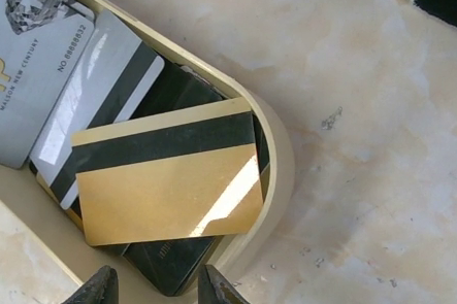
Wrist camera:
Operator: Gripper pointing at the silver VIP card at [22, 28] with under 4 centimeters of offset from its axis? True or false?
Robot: False
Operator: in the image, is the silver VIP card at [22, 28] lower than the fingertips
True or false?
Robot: False
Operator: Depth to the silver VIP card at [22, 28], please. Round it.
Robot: Around 20 centimeters
